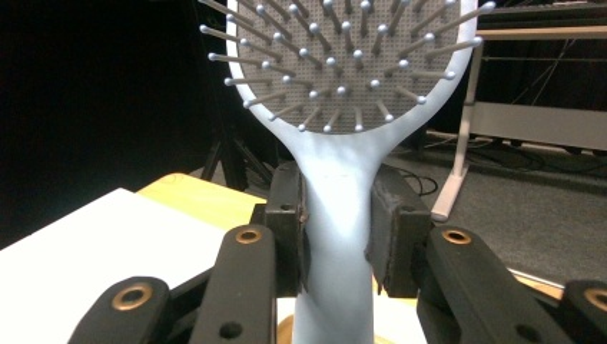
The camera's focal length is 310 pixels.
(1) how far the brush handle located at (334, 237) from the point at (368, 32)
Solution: roughly 5.6 cm
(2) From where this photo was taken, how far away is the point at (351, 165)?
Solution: Around 8.9 cm.
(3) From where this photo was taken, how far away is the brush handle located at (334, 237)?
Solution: I'd say 9.1 cm.
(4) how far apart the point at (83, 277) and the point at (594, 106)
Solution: Around 189.5 cm, point to point.
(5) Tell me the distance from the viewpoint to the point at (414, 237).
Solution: Around 7.5 cm.
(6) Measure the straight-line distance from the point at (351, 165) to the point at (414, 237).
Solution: approx 2.6 cm
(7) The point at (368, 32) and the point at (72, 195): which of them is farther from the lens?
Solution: Farther: the point at (72, 195)
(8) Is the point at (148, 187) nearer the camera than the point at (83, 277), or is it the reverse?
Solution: The point at (83, 277) is the nearer one.
